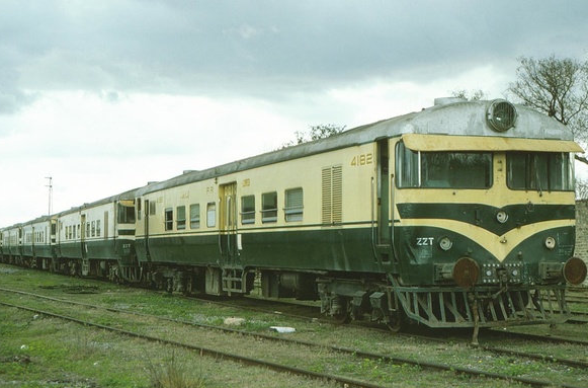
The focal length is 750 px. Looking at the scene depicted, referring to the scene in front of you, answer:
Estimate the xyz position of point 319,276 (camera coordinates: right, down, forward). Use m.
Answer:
(0.49, 1.57, 14.44)

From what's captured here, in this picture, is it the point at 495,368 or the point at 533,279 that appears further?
the point at 533,279

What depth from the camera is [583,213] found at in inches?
1070

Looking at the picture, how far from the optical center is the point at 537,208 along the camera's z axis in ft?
38.7

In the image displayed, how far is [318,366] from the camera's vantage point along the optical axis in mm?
9627

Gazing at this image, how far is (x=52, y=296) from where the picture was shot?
2336cm

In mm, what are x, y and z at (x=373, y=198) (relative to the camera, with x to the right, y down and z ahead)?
(1265, 64, 11913)

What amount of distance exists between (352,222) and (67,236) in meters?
28.3

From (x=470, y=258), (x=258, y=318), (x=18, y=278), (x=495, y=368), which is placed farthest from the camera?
(x=18, y=278)

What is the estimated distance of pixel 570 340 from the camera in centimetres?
1121

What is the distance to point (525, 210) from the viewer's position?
38.4 ft

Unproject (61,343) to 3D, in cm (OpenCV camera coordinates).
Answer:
(-367, 236, 1192)

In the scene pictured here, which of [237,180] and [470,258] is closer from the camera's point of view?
[470,258]

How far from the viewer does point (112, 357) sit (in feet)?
35.0

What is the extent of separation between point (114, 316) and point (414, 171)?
830 centimetres

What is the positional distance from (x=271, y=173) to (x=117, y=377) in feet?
24.5

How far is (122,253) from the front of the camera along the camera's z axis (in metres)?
27.1

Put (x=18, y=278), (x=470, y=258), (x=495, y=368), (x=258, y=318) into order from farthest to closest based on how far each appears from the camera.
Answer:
(x=18, y=278) > (x=258, y=318) > (x=470, y=258) > (x=495, y=368)

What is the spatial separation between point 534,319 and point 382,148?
3548 mm

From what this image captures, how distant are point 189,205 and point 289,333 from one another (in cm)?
826

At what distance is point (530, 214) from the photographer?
11721mm

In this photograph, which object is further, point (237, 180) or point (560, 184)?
point (237, 180)

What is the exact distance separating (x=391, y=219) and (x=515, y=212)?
1963 mm
